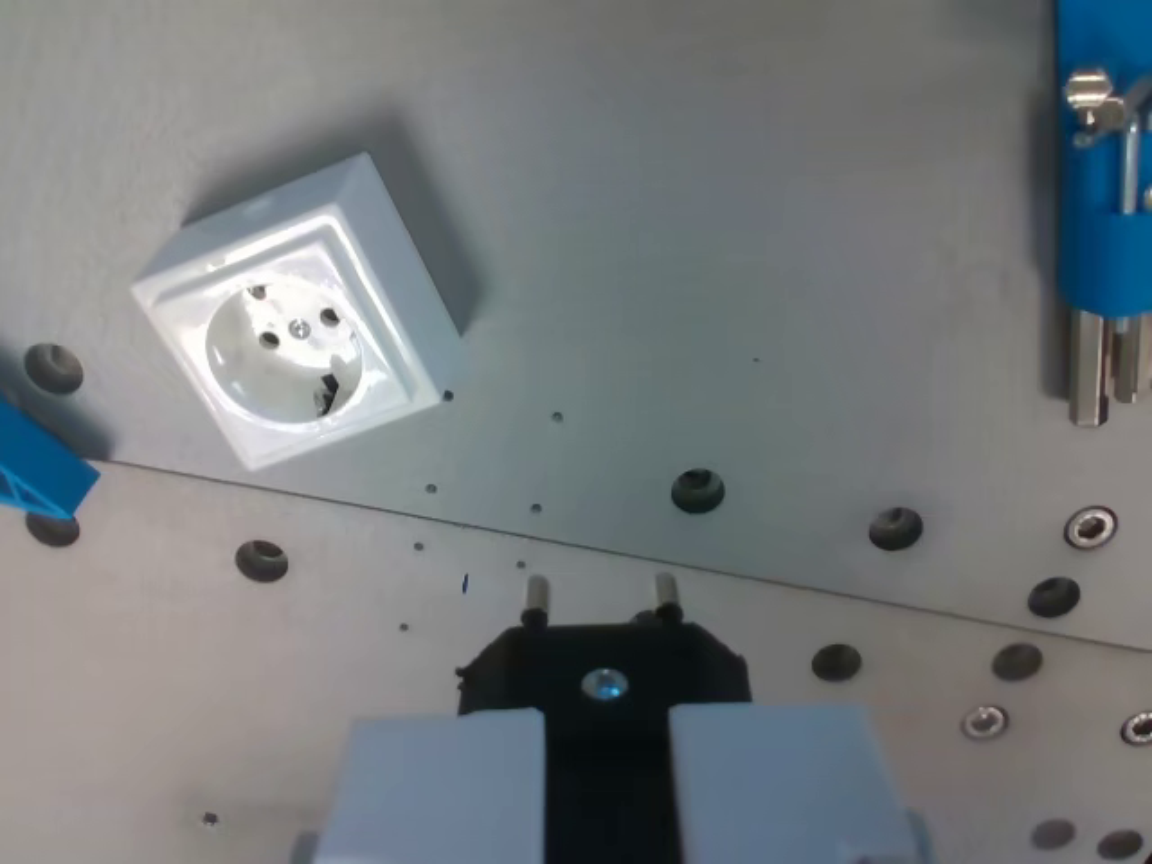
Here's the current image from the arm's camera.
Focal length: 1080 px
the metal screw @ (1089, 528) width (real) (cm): 1.7
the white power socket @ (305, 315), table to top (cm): 5.3
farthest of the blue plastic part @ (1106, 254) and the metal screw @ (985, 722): metal screw
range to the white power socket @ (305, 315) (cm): 30.2
